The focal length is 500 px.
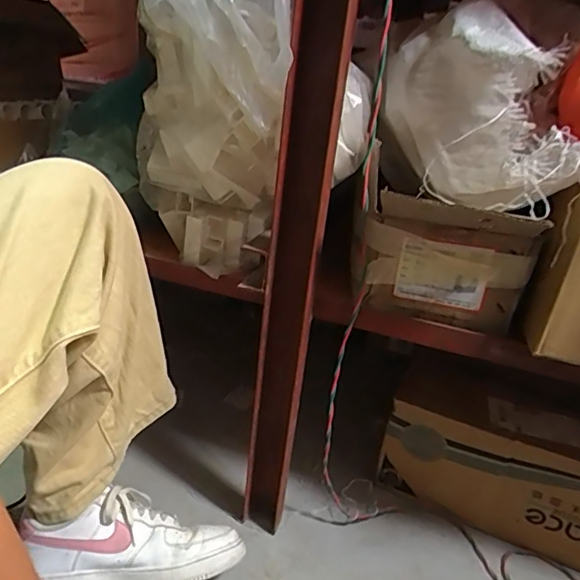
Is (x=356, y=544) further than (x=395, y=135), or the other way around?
(x=356, y=544)

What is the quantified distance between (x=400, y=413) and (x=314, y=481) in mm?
181

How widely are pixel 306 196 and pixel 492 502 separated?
0.515m

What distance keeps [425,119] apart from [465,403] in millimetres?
456

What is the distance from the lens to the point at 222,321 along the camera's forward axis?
4.283 ft

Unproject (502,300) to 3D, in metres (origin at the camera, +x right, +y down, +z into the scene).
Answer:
(0.219, 0.011, 0.537)

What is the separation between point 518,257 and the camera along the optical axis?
0.523 meters

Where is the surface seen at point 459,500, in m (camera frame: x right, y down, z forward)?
(0.253, 0.317, 0.752)

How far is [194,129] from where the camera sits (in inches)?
22.48

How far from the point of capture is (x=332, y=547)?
2.274ft

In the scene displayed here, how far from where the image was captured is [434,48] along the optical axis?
1.808 ft

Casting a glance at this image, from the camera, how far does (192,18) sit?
1.517 ft

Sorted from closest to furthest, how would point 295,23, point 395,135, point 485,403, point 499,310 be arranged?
point 295,23
point 499,310
point 395,135
point 485,403

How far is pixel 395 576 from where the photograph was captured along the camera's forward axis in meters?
0.655

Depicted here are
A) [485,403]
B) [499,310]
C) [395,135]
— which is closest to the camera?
[499,310]

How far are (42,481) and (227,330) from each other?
0.783m

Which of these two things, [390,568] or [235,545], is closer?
[235,545]

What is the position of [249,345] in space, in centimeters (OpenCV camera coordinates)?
(-10.0, 13.8, 124.5)

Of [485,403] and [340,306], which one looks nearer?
[340,306]

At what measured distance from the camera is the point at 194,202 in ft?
2.048

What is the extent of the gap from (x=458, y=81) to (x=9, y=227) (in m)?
0.449

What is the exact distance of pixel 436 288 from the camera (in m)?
0.553

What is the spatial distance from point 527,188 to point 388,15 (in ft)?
0.639
